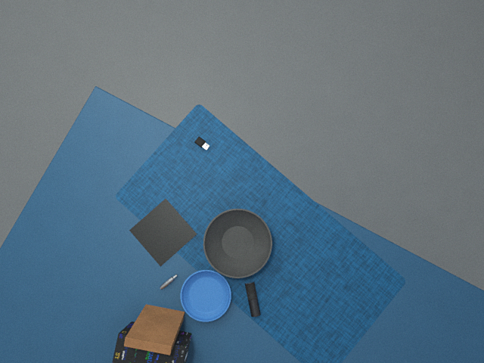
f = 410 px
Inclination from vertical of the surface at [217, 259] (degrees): 43°
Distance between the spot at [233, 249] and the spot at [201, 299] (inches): 5.0 inches
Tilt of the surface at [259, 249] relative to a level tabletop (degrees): 42°
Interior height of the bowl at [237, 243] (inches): 1.6 inches
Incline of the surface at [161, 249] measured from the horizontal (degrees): 0°
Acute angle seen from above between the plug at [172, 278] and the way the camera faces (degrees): 46°
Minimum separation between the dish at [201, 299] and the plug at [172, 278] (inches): 0.9 inches
